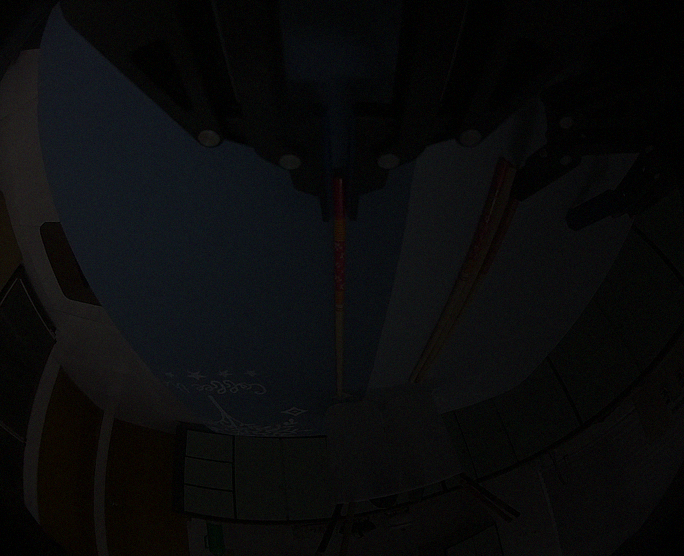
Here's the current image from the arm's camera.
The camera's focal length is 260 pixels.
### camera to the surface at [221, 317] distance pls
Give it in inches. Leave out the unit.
6.6

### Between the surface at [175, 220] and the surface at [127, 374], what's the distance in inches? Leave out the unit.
64.3

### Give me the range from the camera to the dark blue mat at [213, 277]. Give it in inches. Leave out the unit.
5.7

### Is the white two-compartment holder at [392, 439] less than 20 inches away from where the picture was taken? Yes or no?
Yes.

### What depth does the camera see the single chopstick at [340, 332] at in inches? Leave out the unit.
7.4

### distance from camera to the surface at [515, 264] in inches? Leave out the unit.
7.1

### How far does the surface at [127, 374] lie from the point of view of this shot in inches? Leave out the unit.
42.5

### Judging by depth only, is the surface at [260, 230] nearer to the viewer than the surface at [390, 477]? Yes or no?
Yes.

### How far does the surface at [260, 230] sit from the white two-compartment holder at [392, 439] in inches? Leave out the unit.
10.6

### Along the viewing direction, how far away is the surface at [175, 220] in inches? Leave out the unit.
4.6

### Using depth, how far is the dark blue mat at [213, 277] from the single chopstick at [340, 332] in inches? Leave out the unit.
3.8

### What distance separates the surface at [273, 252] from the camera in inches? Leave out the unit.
5.6

